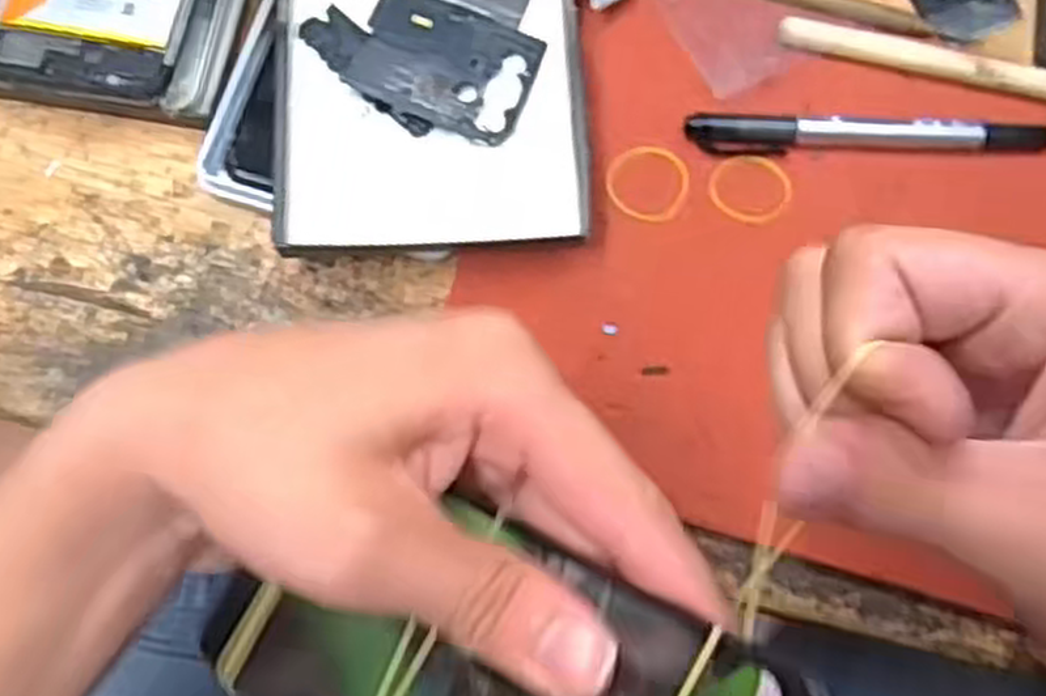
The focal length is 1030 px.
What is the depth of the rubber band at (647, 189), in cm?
37.6
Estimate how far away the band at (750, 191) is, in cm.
37.4
